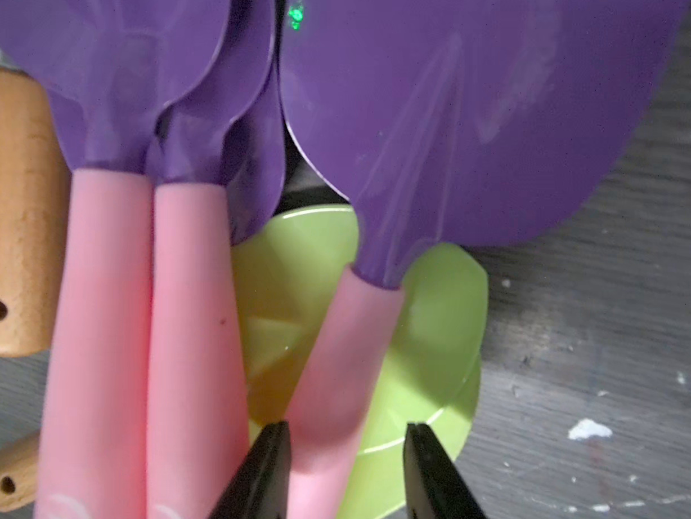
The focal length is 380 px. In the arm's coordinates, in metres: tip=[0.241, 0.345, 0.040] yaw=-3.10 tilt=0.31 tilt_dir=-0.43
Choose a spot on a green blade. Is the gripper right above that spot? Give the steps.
Green blade: at (442, 329)
Where the gripper would land: (358, 441)
Gap right in the picture ≈ 0.018 m
Gap up in the picture ≈ 0.022 m
Picture right, in the arm's axes = (cos(yaw), sin(yaw)) = (cos(-3.10), sin(-3.10)) = (-0.999, -0.042)
Picture up, in the arm's axes = (-sin(yaw), cos(yaw)) = (0.042, -0.999)
Move = gap right * picture right + gap up * picture up = 0.018 * (-0.999, -0.042) + 0.022 * (0.042, -0.999) = (-0.017, -0.023) m
New position = tip + move = (0.241, 0.345) + (-0.017, -0.023) = (0.224, 0.322) m
Length of the move = sqrt((-0.017)^2 + (-0.023)^2) = 0.029 m
Lined up (within 0.02 m)? 0.029 >= 0.02, so no
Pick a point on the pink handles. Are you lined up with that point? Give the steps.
Pink handles: at (90, 353)
Where the gripper would land: (358, 441)
Gap right in the picture ≈ -0.059 m
Gap up in the picture ≈ 0.024 m
Picture right, in the arm's axes = (cos(yaw), sin(yaw)) = (cos(-3.10), sin(-3.10)) = (-0.999, -0.042)
Picture up, in the arm's axes = (-sin(yaw), cos(yaw)) = (0.042, -0.999)
Move = gap right * picture right + gap up * picture up = -0.059 * (-0.999, -0.042) + 0.024 * (0.042, -0.999) = (0.060, -0.021) m
New position = tip + move = (0.241, 0.345) + (0.060, -0.021) = (0.301, 0.324) m
Length of the move = sqrt(0.060^2 + (-0.021)^2) = 0.064 m
Lined up (within 0.02 m)? 0.064 >= 0.02, so no
